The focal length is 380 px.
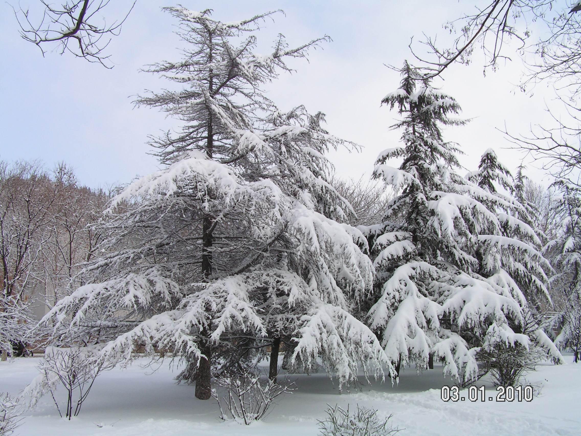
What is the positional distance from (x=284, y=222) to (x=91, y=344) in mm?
4876

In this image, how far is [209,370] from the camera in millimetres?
8867

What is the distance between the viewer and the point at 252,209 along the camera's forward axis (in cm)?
771

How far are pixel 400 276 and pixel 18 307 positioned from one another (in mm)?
11111

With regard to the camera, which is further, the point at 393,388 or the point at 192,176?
the point at 393,388

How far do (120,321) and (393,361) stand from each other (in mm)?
6500

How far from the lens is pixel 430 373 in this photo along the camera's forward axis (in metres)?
13.5

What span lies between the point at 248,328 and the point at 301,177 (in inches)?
156

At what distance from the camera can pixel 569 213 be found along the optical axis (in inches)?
634

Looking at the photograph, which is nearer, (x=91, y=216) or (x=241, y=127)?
(x=241, y=127)

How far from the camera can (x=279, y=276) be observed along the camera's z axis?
834 cm

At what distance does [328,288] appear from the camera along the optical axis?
8.99m

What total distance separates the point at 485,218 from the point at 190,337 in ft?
28.4

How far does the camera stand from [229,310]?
659cm

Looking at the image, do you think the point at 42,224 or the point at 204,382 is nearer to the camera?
the point at 204,382

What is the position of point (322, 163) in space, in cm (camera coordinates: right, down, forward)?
(91, -153, 1060)

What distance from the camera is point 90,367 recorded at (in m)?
6.86

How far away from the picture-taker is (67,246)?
2356cm

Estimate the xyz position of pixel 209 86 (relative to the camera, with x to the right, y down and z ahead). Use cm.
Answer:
(-215, -347, 995)

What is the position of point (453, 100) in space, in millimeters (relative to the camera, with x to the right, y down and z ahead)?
(5082, -3677, 11727)

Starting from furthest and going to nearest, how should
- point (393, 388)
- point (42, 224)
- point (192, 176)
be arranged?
1. point (42, 224)
2. point (393, 388)
3. point (192, 176)

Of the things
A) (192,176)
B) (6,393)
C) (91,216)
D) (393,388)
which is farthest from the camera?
(91,216)

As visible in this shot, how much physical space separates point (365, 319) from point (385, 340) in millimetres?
1252
